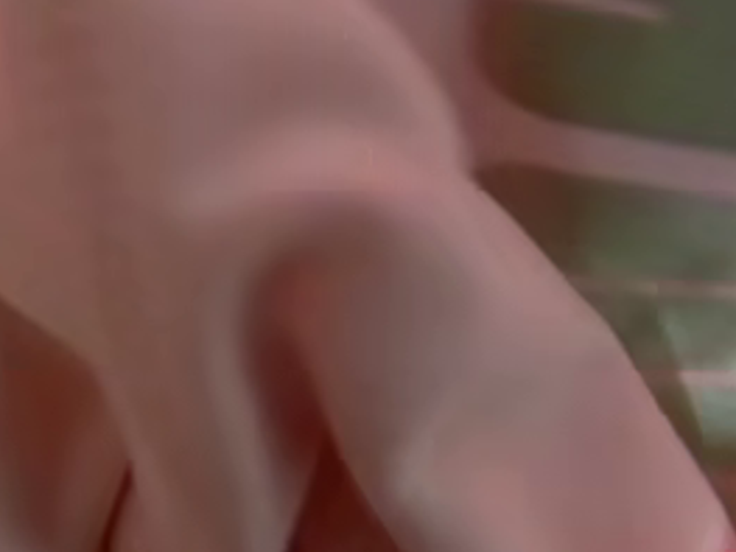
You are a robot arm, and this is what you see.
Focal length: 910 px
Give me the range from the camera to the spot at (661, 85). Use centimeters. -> ~9.6 cm
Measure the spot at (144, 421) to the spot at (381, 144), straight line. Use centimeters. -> ~3.4 cm
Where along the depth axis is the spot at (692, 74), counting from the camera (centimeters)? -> ~9.6 cm
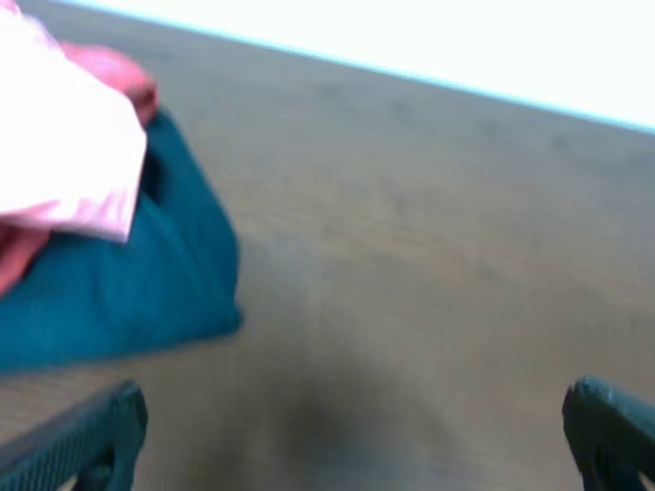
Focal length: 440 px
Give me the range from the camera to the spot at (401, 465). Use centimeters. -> ~23.6 cm
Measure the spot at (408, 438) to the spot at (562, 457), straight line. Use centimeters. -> ~9.5 cm
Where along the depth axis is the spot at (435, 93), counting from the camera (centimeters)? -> ~55.3 cm
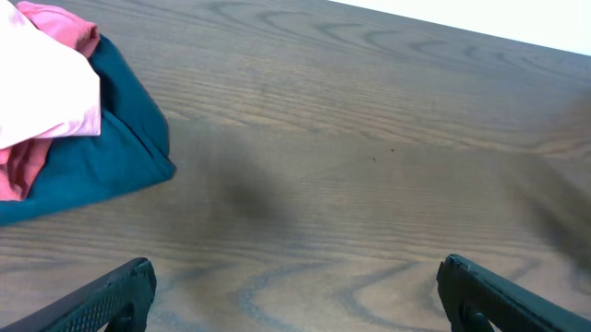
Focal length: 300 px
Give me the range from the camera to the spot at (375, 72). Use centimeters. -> ~52.9 cm
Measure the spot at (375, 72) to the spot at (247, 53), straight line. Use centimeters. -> ~22.3 cm
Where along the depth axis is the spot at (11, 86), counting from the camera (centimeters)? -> ~22.4 cm
